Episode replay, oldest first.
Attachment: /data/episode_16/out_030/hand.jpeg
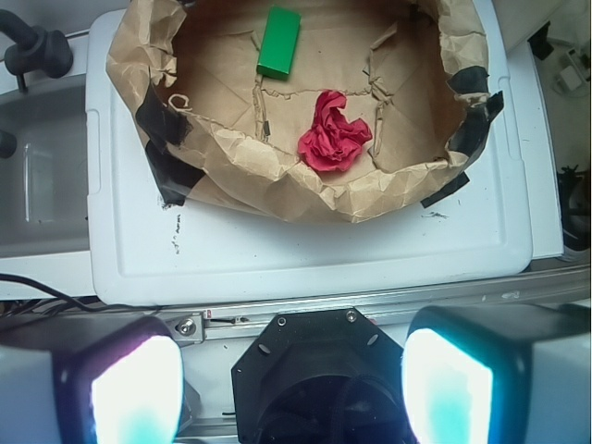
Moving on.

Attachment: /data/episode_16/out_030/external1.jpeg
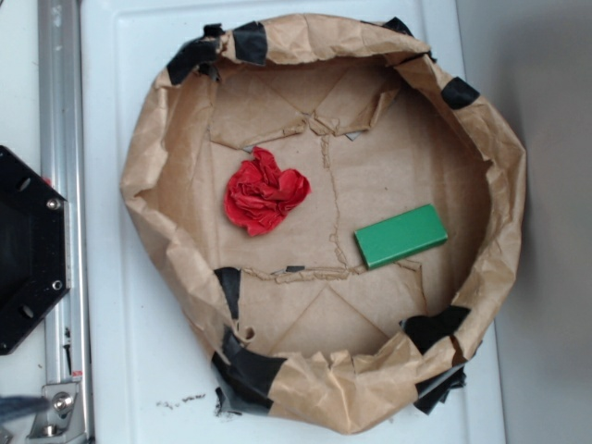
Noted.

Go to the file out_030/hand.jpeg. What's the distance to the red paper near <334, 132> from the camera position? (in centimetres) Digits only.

25.0

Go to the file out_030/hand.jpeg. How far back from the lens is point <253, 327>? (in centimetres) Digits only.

27.2

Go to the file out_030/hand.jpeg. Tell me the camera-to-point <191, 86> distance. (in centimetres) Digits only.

28.1

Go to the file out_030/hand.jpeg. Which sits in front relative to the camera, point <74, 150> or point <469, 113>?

point <469, 113>

